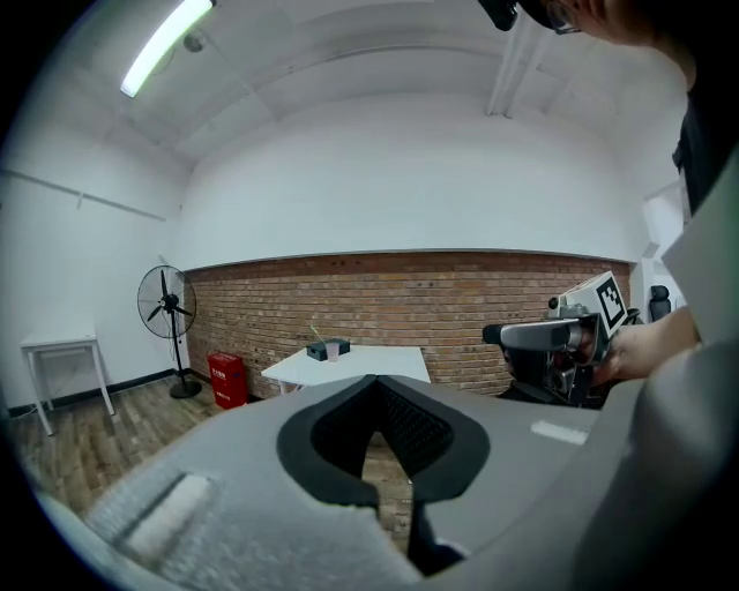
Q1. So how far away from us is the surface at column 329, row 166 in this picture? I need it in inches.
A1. The surface at column 329, row 166 lies at roughly 46.9 inches from the camera.

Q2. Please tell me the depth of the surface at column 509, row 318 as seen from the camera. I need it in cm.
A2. From the lens, the surface at column 509, row 318 is about 108.5 centimetres away.

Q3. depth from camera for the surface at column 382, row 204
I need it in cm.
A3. The distance between the lens and the surface at column 382, row 204 is 111.6 centimetres.

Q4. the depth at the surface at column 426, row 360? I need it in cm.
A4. Relative to the camera, the surface at column 426, row 360 sits at a depth of 118.4 centimetres.

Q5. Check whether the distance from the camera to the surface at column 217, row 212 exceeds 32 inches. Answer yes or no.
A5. yes

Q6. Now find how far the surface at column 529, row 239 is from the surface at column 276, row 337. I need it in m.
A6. Taking depth into account, the surface at column 276, row 337 and the surface at column 529, row 239 are 2.121 metres apart.

